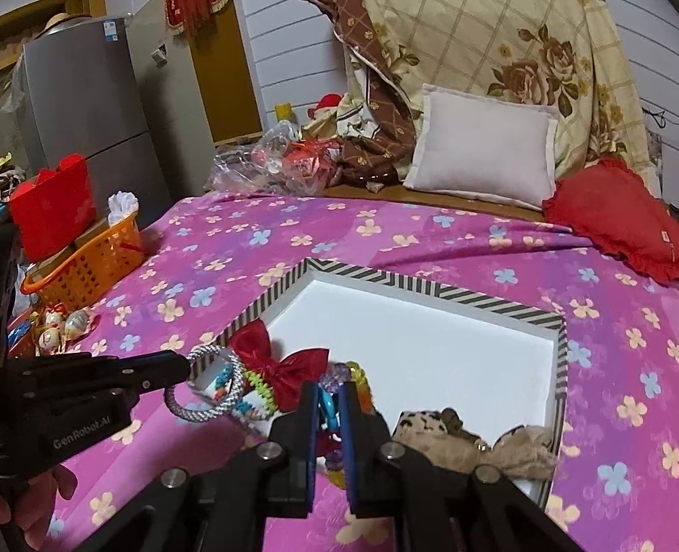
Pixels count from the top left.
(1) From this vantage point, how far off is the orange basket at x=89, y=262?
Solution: Roughly 482 millimeters.
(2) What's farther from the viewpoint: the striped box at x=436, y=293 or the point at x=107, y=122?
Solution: The point at x=107, y=122 sits farther back.
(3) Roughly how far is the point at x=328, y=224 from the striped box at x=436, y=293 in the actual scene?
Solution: Looks like 311 millimeters.
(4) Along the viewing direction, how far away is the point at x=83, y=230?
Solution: Around 488 millimeters.
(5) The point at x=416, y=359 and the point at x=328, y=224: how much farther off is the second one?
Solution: 300 millimeters behind.
